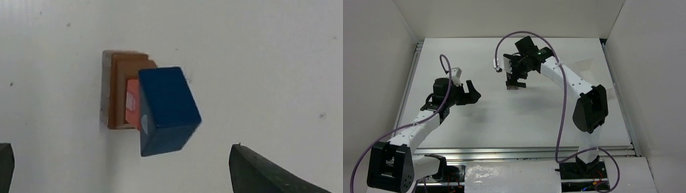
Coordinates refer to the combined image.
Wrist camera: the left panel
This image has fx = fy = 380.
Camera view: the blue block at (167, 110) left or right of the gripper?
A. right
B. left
A. right
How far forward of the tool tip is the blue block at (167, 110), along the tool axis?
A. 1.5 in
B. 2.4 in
B. 2.4 in
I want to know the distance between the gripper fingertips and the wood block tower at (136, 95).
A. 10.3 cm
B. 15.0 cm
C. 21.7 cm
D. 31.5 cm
A. 10.3 cm
